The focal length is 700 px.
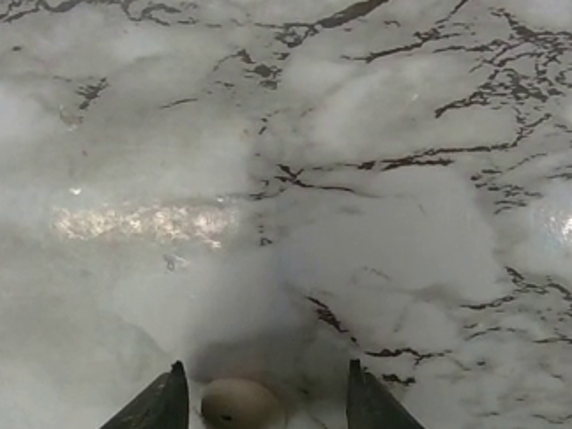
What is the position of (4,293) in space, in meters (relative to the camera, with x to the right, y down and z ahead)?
(-0.064, 0.018, 0.157)

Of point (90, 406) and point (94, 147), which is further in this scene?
point (90, 406)

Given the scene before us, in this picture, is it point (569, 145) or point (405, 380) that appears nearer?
point (569, 145)

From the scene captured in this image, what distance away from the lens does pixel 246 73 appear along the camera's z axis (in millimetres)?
131

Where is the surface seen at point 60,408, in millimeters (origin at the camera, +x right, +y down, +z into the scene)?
(-55, 47, 165)

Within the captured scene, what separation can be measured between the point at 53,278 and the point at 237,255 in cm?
4.3

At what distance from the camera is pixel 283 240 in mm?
140

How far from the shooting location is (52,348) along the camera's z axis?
15.9 cm

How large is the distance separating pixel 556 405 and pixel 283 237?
0.07m

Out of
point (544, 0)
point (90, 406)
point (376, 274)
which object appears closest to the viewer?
point (544, 0)

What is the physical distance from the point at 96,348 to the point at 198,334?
26 millimetres

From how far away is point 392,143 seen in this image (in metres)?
0.13

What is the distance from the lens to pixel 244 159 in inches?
5.36

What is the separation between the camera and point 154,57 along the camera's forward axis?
0.436ft

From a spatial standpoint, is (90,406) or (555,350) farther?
(90,406)

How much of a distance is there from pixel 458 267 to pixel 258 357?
47mm

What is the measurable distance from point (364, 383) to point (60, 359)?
0.07 meters

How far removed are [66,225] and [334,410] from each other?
71 mm

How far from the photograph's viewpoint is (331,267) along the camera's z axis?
5.52 inches

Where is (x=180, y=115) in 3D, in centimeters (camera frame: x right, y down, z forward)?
(-2.0, -1.9, 13.6)

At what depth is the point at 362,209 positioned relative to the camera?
13.5 cm

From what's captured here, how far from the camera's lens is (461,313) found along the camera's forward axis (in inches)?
5.44

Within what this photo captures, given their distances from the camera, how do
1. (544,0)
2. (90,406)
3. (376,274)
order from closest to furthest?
(544,0), (376,274), (90,406)
